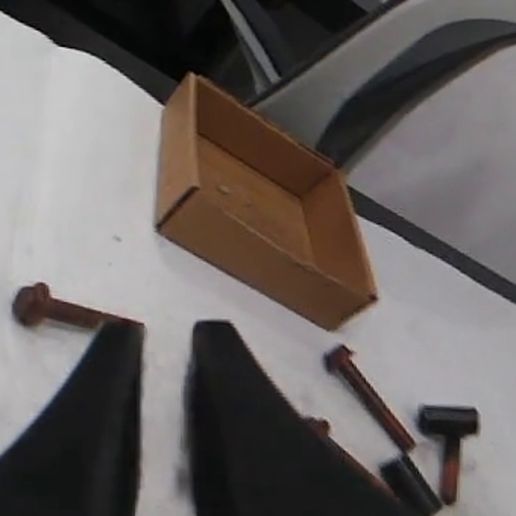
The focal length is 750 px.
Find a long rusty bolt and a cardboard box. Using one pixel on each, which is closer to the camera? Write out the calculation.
Long rusty bolt: at (340, 364), depth ≈ 46.2 cm
Cardboard box: at (249, 199), depth ≈ 56.2 cm
Depths: 46.2 < 56.2
Answer: long rusty bolt
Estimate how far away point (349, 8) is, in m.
1.27
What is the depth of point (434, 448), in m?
0.48
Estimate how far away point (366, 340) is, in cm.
53.1
